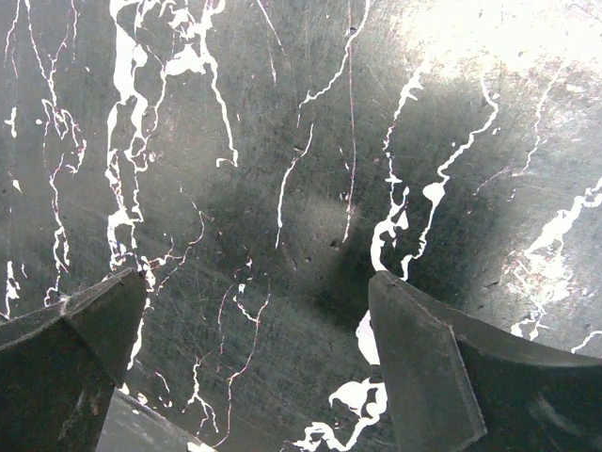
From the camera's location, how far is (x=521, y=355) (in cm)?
7.0

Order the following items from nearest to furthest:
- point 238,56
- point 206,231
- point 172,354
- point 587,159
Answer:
point 587,159
point 238,56
point 206,231
point 172,354

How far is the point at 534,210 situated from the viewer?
0.465 feet

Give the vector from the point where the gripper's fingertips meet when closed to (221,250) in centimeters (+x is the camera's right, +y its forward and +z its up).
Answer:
(-1.9, 3.8, 0.8)

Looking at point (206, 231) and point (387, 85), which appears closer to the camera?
point (387, 85)

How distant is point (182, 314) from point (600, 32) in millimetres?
196

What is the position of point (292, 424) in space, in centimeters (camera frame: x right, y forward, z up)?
(-0.5, 20.0, -9.8)

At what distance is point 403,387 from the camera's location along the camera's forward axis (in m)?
0.113

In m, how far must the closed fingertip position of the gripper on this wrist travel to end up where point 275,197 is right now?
0.039

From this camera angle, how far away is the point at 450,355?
8.4cm

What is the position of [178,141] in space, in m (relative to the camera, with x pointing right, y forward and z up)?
(-0.055, 0.179, 0.037)

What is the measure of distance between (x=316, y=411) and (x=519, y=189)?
0.429 ft

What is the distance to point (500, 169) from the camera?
0.142 m

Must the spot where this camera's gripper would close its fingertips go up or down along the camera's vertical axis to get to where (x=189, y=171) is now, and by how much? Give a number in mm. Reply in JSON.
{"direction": "up", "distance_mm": 43}

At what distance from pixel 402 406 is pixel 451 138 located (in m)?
0.089

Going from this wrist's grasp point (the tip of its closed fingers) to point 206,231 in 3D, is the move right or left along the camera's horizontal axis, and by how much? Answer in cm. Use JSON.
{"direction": "left", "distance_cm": 2.6}

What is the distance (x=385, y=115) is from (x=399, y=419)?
3.93 inches

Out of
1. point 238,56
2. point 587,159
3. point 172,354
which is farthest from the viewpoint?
point 172,354

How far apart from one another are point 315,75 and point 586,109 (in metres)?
0.088

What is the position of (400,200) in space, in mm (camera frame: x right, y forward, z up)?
(37, 155, 10)

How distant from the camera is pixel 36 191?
21.6 centimetres

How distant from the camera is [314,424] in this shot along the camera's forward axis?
0.641 ft

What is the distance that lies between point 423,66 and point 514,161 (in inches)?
1.73

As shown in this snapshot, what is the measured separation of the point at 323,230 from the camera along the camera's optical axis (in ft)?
0.551

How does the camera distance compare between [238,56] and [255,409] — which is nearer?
[238,56]

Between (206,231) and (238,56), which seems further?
(206,231)

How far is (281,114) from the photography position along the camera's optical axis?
0.161 meters
